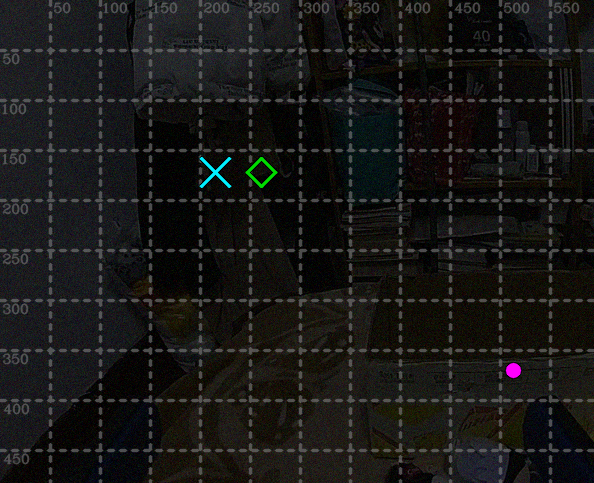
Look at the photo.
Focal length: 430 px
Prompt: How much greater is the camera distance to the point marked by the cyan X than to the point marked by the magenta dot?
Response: 818 mm.

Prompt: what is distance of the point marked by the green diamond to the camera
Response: 1164 mm.

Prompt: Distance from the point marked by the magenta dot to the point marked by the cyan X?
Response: 933 mm.

